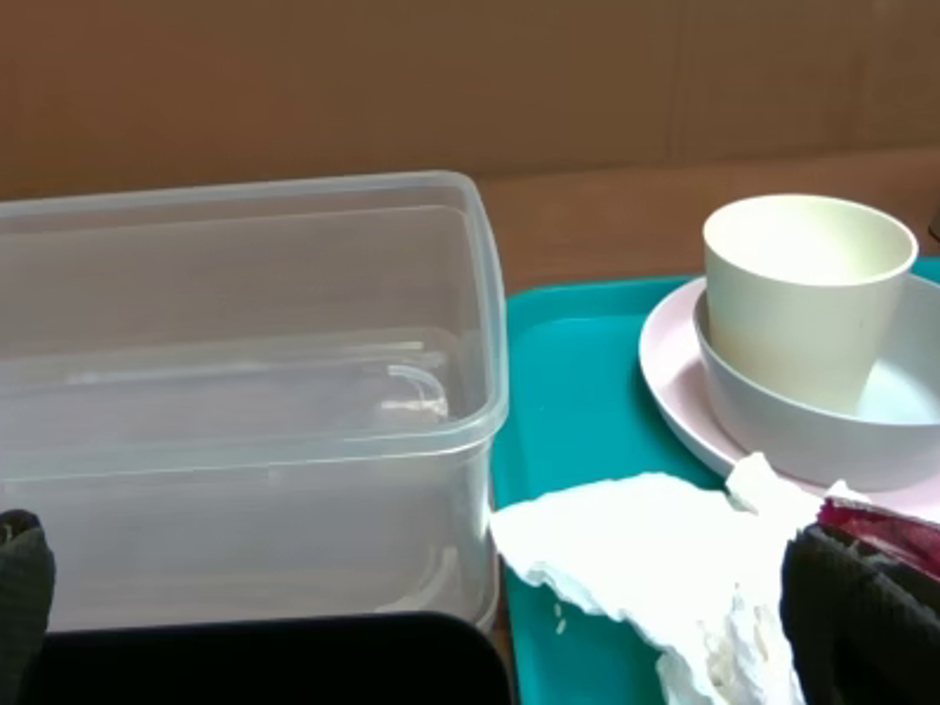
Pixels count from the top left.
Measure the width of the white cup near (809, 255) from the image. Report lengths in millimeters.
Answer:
about 69 millimeters
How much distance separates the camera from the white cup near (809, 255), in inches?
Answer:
about 12.4 inches
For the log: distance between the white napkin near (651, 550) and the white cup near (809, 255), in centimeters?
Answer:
about 14.6 centimeters
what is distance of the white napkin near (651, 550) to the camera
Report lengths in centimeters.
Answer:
about 24.7 centimeters
